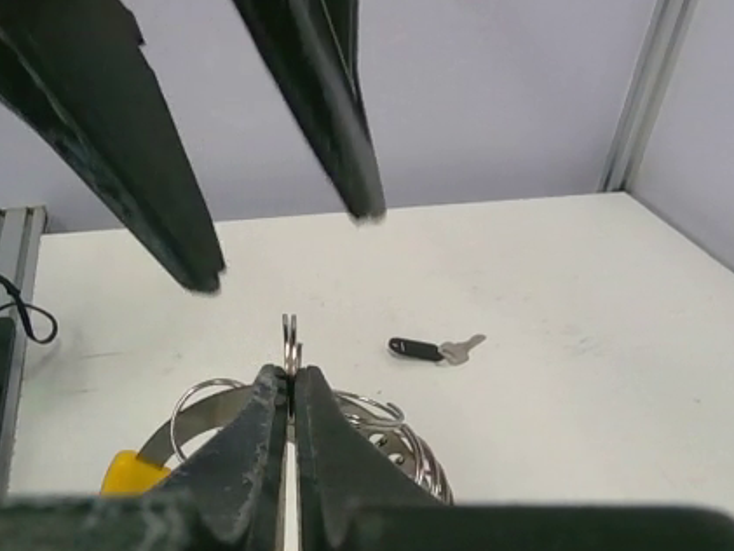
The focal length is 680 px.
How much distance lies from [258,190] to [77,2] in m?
0.682

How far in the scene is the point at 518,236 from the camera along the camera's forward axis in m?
0.770

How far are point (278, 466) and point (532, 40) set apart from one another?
0.793 m

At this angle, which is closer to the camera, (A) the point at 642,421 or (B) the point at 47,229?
(A) the point at 642,421

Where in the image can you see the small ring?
(290,339)

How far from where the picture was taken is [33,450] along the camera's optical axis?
1.455 feet

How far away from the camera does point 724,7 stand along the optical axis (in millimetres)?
767

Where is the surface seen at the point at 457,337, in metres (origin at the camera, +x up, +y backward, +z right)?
(-0.055, -0.605, 0.078)

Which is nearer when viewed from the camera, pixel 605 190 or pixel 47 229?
pixel 47 229

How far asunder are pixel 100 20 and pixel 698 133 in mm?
815

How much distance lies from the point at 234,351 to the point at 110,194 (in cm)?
45.9

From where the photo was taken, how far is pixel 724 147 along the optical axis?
2.562 ft

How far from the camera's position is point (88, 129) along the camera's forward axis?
104 mm

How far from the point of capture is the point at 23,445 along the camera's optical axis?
0.447 m

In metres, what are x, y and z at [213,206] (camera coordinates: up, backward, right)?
(0.081, -0.788, -0.181)

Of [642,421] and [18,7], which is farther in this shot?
[642,421]

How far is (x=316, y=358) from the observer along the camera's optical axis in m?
0.559

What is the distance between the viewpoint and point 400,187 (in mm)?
852
